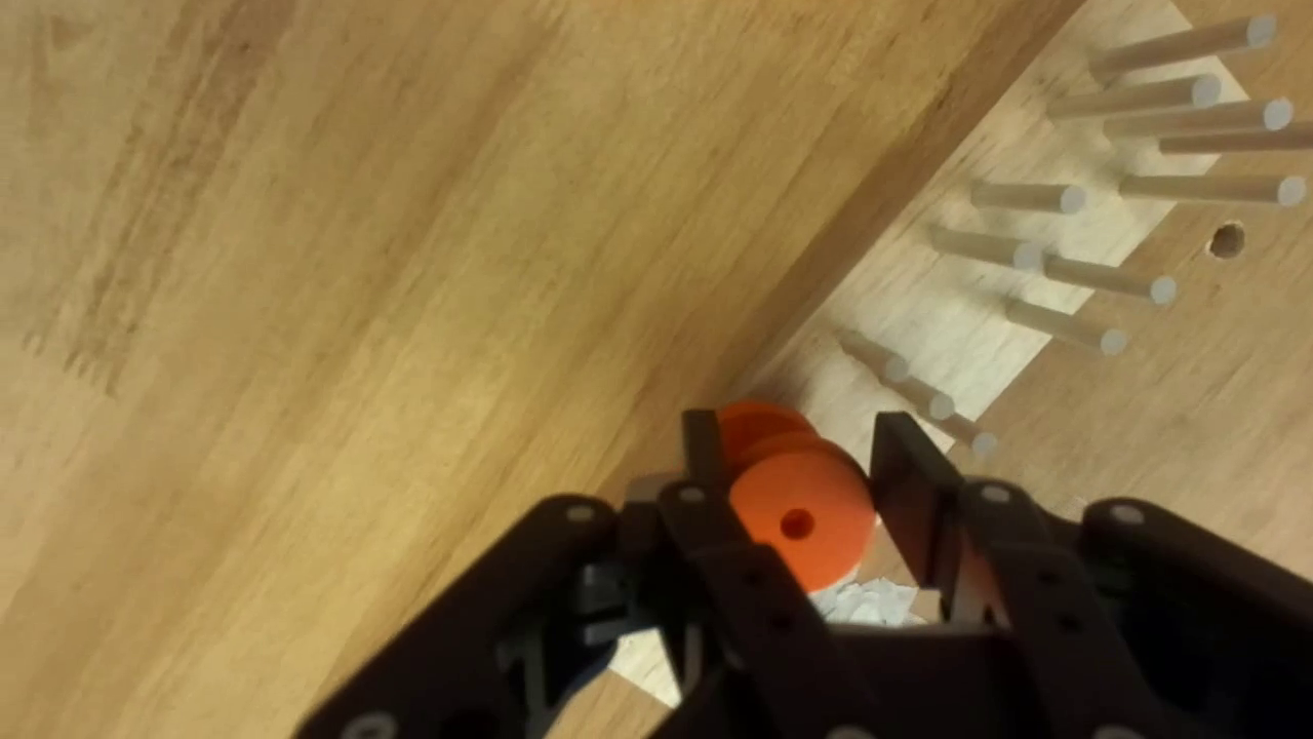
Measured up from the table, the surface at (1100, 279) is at 28 mm.
